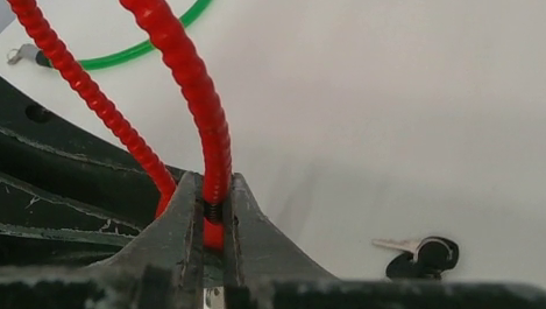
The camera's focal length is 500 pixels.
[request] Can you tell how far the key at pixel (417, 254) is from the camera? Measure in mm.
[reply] 333
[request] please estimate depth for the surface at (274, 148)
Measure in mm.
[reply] 432
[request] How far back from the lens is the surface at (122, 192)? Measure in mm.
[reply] 167
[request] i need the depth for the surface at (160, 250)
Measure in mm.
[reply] 89
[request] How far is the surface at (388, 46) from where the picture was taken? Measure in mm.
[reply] 473
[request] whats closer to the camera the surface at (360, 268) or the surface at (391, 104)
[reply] surface at (360, 268)
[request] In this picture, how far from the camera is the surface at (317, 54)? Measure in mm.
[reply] 492
